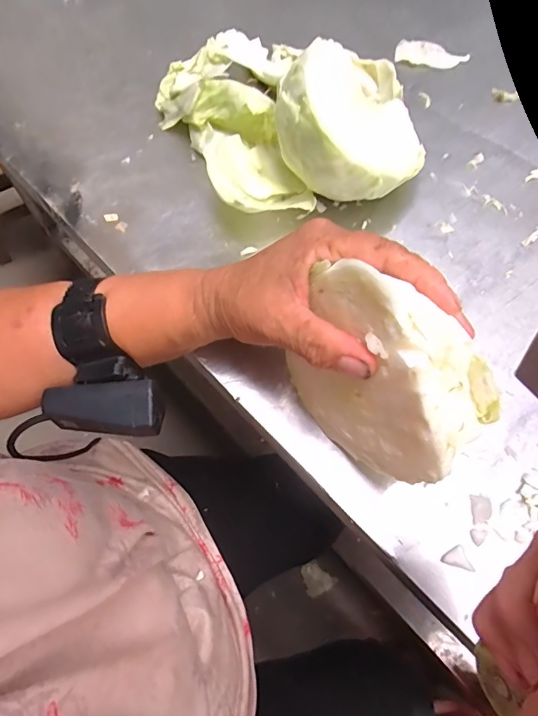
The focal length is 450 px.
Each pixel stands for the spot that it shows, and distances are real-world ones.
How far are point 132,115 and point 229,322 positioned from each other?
290 mm

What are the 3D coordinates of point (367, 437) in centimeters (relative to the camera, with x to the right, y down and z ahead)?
(5.5, 4.5, 25.0)

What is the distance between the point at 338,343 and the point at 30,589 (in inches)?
7.54

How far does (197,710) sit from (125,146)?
444 millimetres

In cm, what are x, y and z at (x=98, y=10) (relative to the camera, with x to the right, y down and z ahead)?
(-19.1, -39.1, 50.1)

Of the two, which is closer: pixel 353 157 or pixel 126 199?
pixel 353 157

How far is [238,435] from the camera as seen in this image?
35.93 inches

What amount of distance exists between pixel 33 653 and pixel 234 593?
0.259m

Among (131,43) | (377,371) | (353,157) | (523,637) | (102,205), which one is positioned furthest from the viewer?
(131,43)

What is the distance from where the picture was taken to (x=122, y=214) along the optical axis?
365 mm

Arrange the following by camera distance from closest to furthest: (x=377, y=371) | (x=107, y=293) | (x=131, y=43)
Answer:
(x=377, y=371) → (x=107, y=293) → (x=131, y=43)

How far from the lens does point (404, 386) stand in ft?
0.675

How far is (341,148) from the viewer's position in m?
0.310

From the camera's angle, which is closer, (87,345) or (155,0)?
(87,345)

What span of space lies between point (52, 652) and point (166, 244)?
0.278 metres

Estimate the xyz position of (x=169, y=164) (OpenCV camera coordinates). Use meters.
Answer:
(-0.087, -0.171, 0.393)

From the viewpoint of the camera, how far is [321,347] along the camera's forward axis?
8.82 inches

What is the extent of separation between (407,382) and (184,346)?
14.7 centimetres

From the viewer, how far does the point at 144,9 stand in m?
0.502

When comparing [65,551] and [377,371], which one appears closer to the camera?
[377,371]

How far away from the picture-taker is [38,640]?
0.215 metres

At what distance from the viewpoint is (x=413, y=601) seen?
0.798 meters

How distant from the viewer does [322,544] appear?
0.607 m
